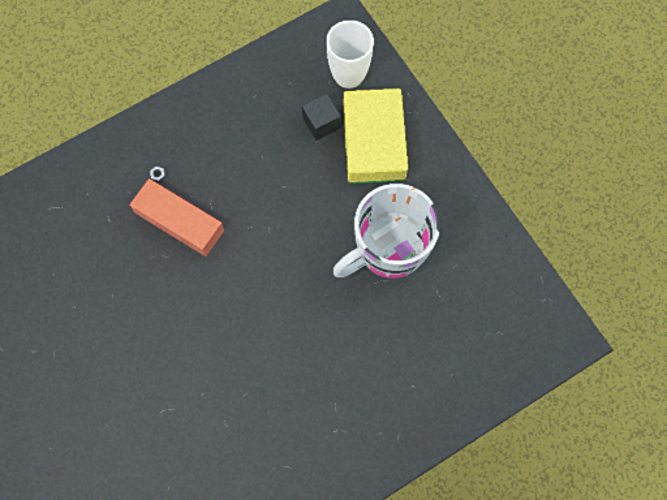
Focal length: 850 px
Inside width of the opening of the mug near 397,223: 3 in
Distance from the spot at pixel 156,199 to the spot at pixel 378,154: 10 in
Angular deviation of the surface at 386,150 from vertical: 90 deg
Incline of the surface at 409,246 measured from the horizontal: 0 deg
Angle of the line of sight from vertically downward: 17 deg
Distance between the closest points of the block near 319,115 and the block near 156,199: 6 in
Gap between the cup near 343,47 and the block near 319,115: 1 in
